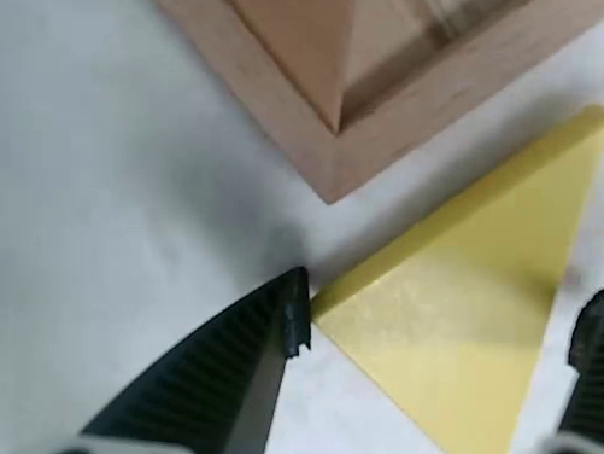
Give me the direct distance from the yellow triangle at (479, 281) to the point at (28, 271).
=> distance from the yellow triangle at (479, 281) to the point at (28, 271) is roughly 0.098 meters
Depth-wise, which is further back, the yellow triangle at (479, 281) or the point at (326, 371)?
=> Of the yellow triangle at (479, 281) and the point at (326, 371), the more distant from the viewpoint is the point at (326, 371).
Distance of the point at (235, 240) relative to the point at (258, 27)?
=> Measured point to point, the point at (258, 27) and the point at (235, 240) are 0.047 meters apart.
